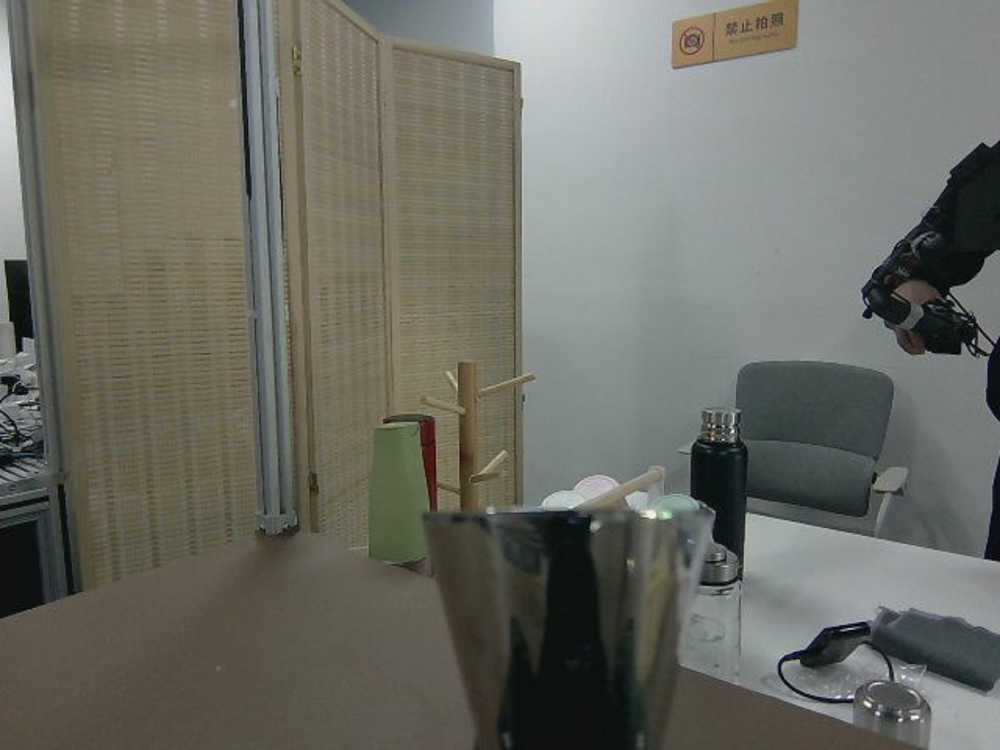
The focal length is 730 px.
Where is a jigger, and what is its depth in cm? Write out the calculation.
Location: (567, 602)
Endpoints: (450, 629), (680, 629)
Size in the image = 680 - 450 = 230 px
True size ≈ 5.6 cm
Distance from the camera = focal length * true size / size in the image = 730 * 5.6 / 230 = 17.8 cm
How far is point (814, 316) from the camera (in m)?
2.260
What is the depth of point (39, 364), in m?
1.182
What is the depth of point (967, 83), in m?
1.960
